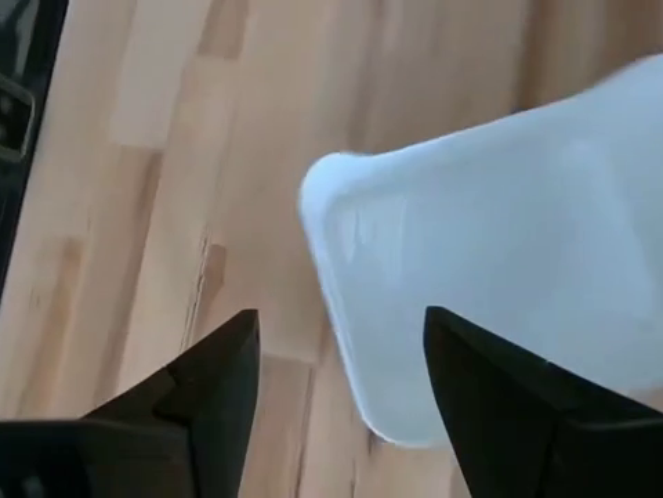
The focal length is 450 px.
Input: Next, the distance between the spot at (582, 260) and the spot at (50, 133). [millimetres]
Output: 368 mm
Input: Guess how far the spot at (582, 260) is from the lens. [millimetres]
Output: 288 mm
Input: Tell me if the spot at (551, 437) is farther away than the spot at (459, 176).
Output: no
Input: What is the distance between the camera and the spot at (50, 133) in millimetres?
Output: 305 mm
